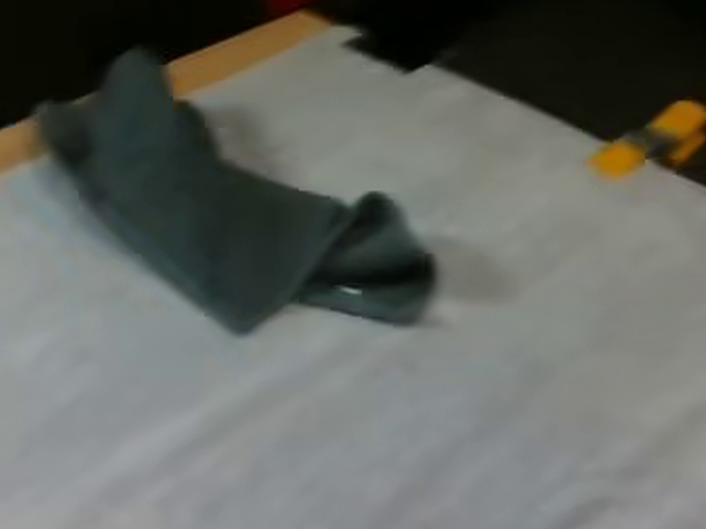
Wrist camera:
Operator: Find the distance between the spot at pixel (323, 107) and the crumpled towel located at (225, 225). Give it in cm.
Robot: 15.0
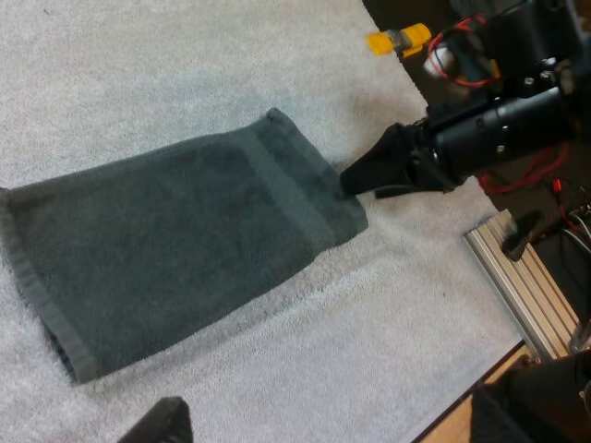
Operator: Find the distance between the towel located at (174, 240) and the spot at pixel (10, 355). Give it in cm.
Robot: 13.5
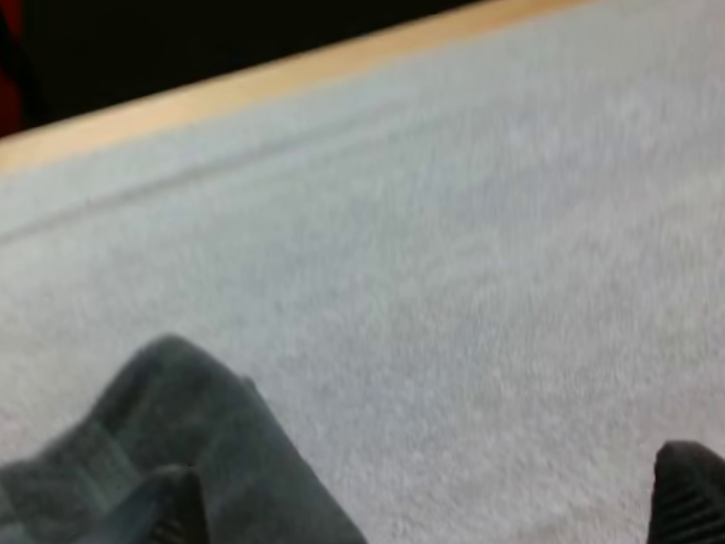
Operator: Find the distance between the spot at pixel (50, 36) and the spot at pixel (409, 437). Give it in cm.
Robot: 97.4
